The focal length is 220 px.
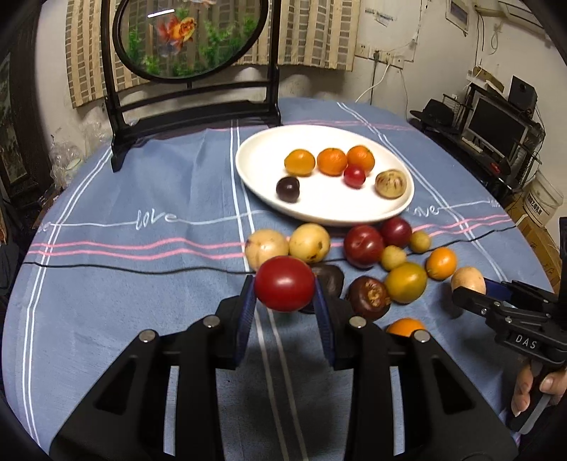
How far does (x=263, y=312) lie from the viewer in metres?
0.17

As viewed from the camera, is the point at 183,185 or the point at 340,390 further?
the point at 183,185

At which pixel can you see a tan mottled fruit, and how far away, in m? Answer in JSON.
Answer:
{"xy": [391, 183], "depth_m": 0.254}

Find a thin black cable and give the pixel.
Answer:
[123, 269]

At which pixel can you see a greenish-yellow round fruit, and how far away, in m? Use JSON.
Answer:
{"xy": [406, 282], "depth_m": 0.163}

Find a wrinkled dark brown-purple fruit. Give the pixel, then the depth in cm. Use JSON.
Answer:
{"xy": [369, 297], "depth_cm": 16.5}

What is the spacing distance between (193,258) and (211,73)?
35.4 centimetres

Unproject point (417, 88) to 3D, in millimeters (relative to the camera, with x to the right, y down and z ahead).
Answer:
(842, -856, 975)

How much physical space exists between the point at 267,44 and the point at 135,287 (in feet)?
3.23

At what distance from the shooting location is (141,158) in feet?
1.10

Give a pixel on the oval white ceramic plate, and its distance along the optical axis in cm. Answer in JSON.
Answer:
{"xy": [255, 156], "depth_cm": 31.3}

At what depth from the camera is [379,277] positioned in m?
0.20

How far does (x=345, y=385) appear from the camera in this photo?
0.419 ft

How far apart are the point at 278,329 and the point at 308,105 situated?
0.56 m

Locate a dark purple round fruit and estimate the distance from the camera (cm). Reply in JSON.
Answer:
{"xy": [288, 188], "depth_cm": 24.4}

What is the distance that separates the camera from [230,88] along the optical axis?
0.36m

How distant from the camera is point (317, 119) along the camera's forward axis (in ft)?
1.50

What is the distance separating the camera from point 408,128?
1.575 feet

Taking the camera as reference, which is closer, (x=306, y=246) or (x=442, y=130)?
(x=306, y=246)

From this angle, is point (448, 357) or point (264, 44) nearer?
point (448, 357)

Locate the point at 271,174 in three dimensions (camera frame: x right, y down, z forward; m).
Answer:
(-0.016, -0.070, 0.298)

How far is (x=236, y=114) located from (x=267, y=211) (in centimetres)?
28.1

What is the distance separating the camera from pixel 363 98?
39.51 inches
